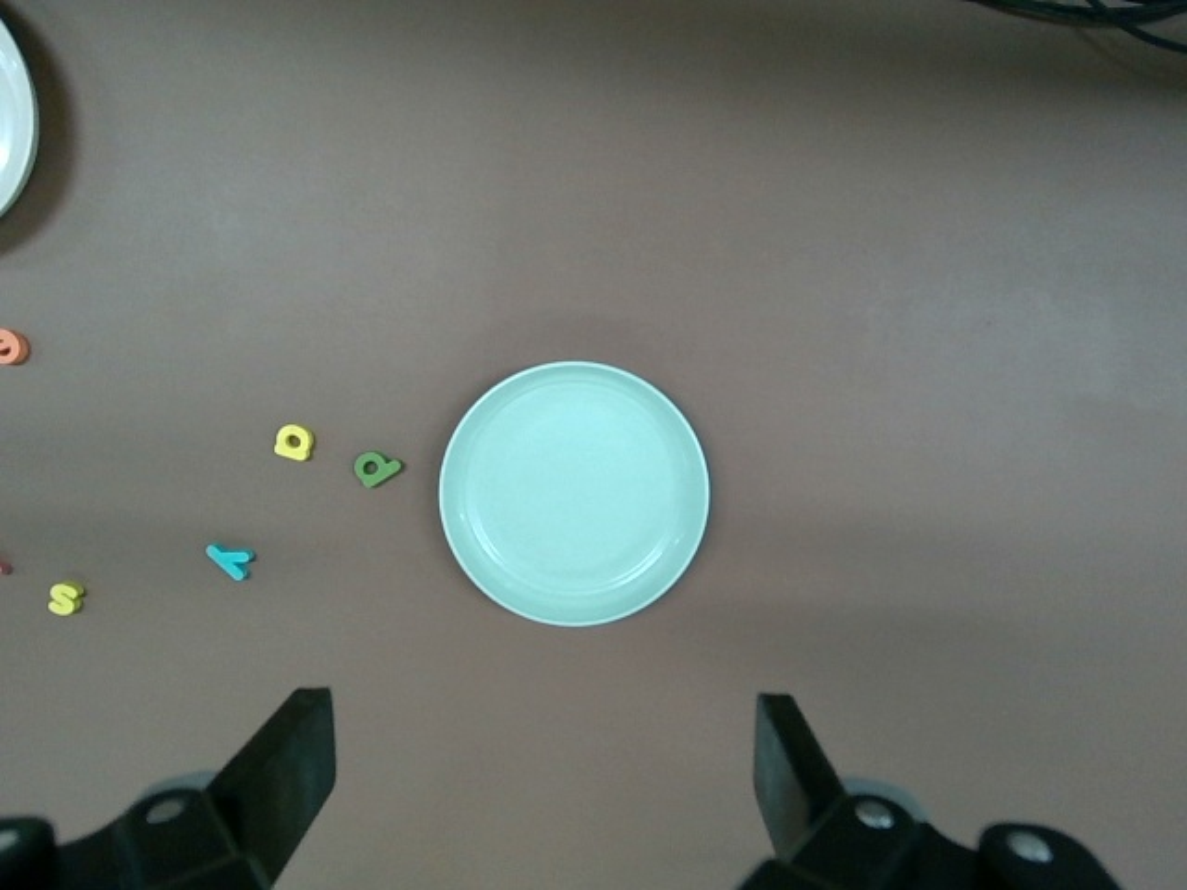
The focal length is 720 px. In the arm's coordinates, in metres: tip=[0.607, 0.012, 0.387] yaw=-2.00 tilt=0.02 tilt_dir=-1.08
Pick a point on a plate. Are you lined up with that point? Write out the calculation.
Plate: at (575, 473)
Where the gripper would land: (574, 474)
Offset right in the image ≈ 0.002 m
Offset up in the image ≈ 0.001 m
Image right, in the arm's axes = (cos(yaw), sin(yaw)) = (cos(-2.00), sin(-2.00)) = (-0.416, -0.909)
Image up, in the arm's axes = (-sin(yaw), cos(yaw)) = (0.909, -0.416)
Move = offset right × image right + offset up × image up = 0.002 × (-0.416, -0.909) + 0.001 × (0.909, -0.416) = (0.000, -0.002) m
Goal = tip + move = (0.607, 0.012) + (0.000, -0.002) = (0.607, 0.010) m
Length of the move = √(0.000² + (-0.002)²) = 0.002 m
Lined up (within 0.02 m)? 0.002 < 0.02, so yes
